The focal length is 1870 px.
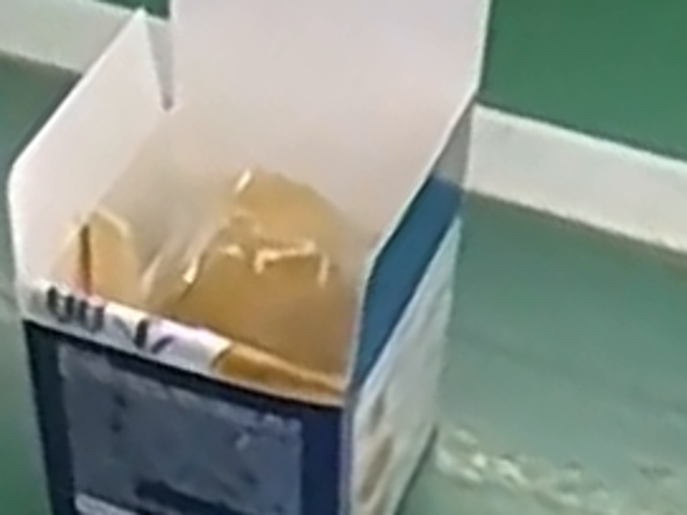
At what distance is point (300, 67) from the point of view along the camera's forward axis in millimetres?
456

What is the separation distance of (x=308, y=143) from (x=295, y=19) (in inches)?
1.33

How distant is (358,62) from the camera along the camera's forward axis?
1.472 feet

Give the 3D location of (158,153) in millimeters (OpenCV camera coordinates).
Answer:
(-47, -26, 476)

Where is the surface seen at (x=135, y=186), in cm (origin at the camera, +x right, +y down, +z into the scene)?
(-5.2, -1.8, 47.0)

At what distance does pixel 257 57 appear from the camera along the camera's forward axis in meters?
0.462

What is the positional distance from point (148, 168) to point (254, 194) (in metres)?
0.031

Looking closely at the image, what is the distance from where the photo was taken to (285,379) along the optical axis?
1.406ft

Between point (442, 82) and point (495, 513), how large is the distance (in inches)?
5.46

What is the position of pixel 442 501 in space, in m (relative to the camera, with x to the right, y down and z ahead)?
(0.027, 0.067, 0.521)

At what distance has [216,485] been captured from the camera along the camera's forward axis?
0.453 m

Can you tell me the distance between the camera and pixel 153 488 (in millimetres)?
469

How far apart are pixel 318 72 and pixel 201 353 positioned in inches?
3.01

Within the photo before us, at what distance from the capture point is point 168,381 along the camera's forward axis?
43.7cm

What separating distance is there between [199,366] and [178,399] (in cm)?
1.5

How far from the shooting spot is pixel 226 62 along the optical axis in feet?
1.543

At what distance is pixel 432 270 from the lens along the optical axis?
46.8 centimetres

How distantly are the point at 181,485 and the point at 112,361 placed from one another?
0.137ft
